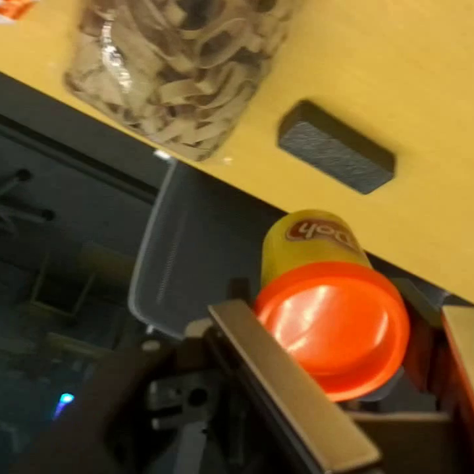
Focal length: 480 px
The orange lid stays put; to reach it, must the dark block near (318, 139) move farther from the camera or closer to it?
Closer.
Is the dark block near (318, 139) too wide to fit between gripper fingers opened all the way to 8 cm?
No.
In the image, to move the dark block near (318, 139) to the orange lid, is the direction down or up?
Down.
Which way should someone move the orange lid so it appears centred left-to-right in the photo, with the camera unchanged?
Left.
